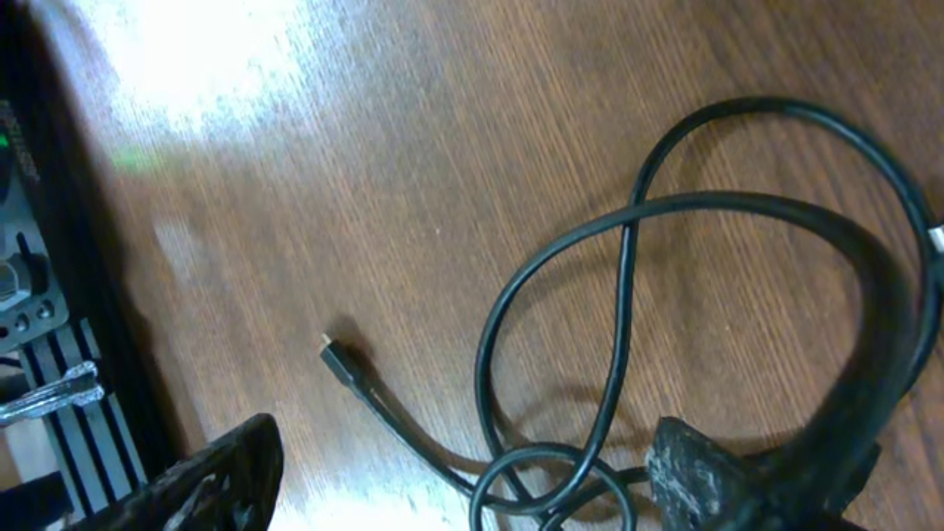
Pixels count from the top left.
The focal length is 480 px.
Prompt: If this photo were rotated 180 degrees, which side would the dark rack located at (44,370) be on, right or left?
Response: Right

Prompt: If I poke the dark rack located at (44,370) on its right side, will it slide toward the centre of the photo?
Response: No

